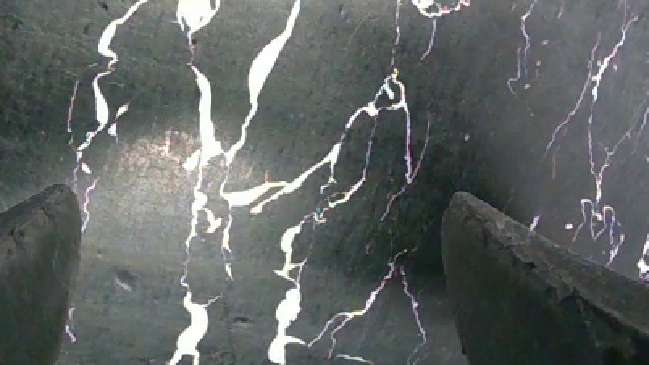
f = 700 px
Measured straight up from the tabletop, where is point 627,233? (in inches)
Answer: about 0.0 inches
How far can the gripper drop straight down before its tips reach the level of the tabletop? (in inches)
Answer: about 2.7 inches
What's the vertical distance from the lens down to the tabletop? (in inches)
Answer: about 7.9 inches
